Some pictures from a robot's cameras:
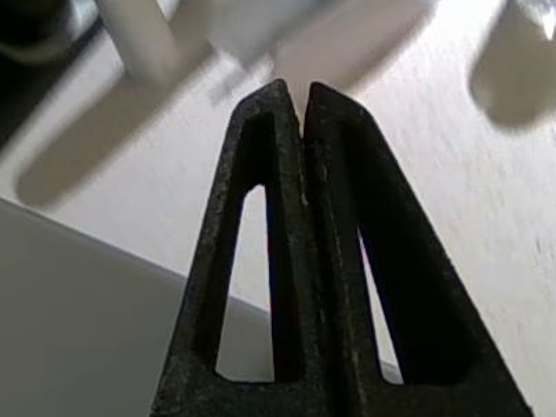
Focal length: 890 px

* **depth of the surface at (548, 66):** 56.1 cm
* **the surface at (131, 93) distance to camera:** 67.6 cm
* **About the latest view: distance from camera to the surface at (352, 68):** 60.7 cm
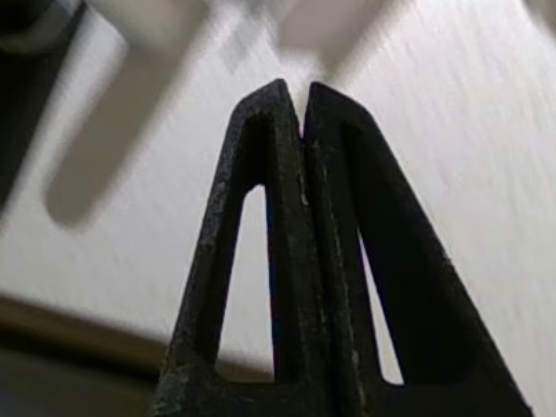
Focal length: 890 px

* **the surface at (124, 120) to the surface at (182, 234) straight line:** 10.6 cm
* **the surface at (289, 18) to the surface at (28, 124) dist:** 25.2 cm
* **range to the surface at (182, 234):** 52.6 cm
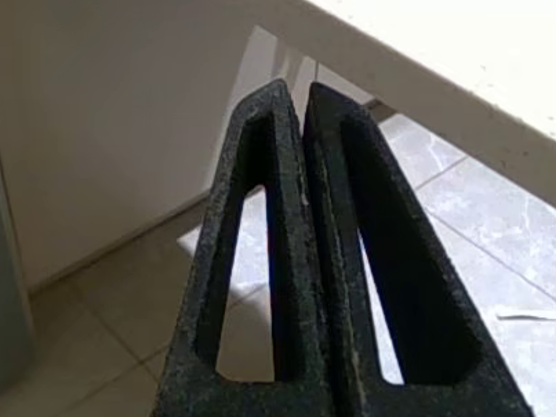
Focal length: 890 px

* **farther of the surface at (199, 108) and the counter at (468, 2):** the surface at (199, 108)
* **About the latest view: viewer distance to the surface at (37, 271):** 137.4 cm
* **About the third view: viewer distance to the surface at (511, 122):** 47.3 cm
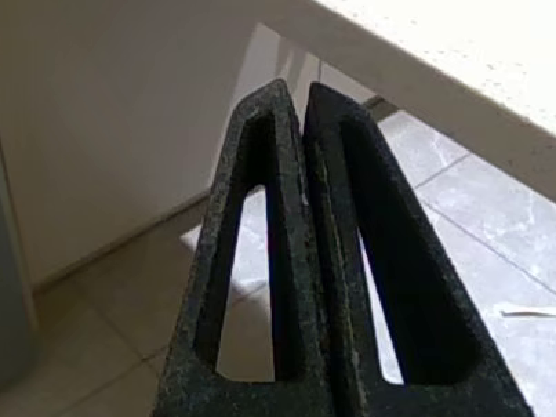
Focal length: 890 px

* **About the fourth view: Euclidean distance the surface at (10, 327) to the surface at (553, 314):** 87.7 cm
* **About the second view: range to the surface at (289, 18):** 47.1 cm
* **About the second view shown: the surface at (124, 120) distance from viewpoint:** 58.7 cm
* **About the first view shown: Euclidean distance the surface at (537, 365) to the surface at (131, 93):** 36.8 cm
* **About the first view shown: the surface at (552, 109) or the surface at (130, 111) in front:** the surface at (552, 109)
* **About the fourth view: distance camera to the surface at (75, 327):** 141.7 cm
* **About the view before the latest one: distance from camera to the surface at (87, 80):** 121.9 cm
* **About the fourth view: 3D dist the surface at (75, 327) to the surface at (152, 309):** 12.6 cm
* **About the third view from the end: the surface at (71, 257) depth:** 57.1 cm
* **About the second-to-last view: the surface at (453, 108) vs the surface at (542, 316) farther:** the surface at (542, 316)
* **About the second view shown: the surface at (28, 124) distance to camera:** 63.4 cm
